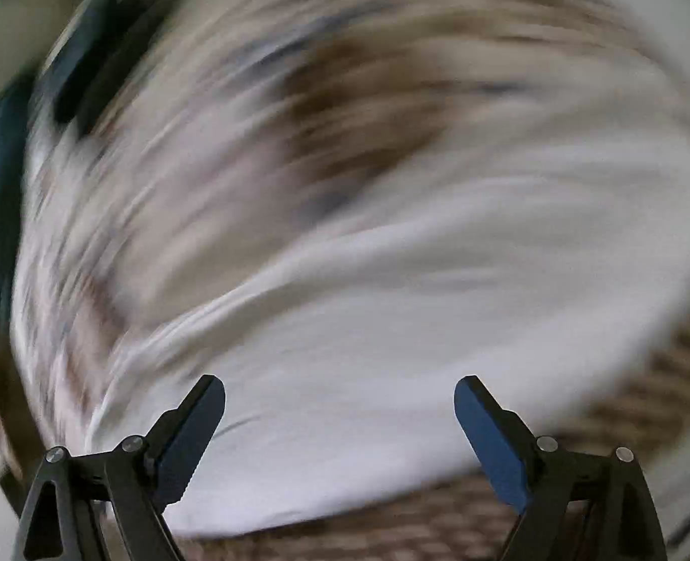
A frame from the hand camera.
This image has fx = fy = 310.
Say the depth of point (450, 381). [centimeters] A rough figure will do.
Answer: I'd estimate 21 cm.
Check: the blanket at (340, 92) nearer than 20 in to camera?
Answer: yes
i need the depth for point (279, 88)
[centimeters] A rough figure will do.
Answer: The camera is 25 cm from point (279, 88).
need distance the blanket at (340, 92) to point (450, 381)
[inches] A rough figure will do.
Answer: Estimated: 10 in.
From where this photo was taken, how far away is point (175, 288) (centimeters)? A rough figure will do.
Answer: It's 28 cm away.
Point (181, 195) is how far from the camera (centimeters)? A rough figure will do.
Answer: 29 cm or so.
